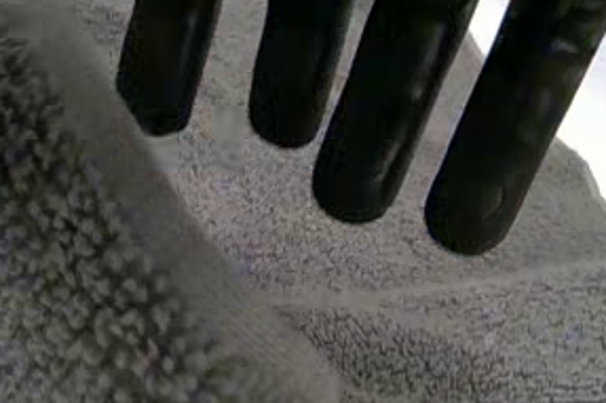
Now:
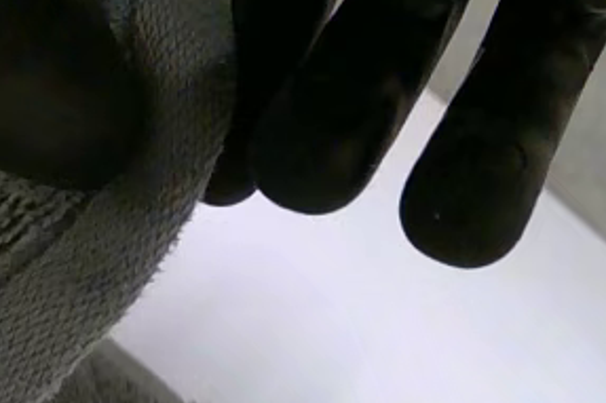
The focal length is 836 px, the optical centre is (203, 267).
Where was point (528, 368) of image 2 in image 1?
out of view
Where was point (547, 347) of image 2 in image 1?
out of view
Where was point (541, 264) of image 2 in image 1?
out of view
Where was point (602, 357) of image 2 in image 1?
out of view
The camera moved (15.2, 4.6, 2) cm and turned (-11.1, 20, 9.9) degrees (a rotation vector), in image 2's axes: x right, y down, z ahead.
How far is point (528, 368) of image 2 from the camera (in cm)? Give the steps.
Same point in image 1: out of view, so can't triangulate
Depth by eye ≈ 43.1 cm
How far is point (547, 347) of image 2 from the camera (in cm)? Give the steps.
Same point in image 1: out of view, so can't triangulate
Depth by eye ≈ 45.8 cm
